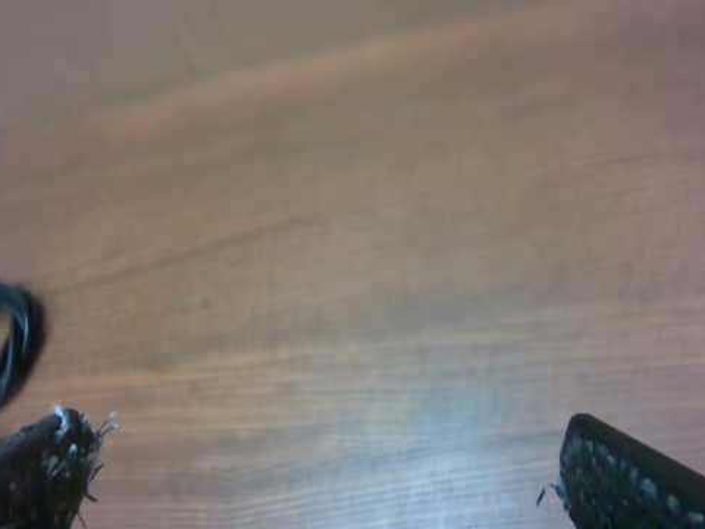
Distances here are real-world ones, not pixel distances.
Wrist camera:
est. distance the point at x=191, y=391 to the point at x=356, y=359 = 11.2 centimetres
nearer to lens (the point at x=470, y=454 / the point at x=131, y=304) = the point at x=470, y=454
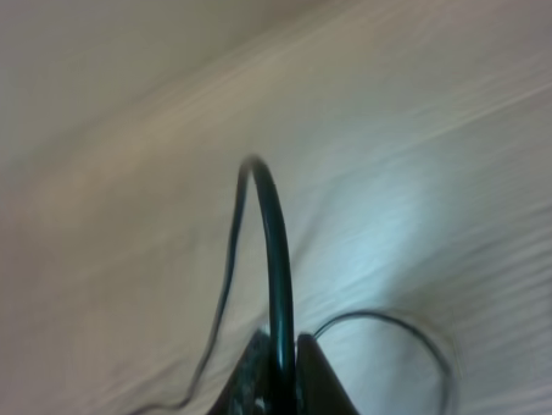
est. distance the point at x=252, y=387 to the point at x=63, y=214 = 44.6 centimetres
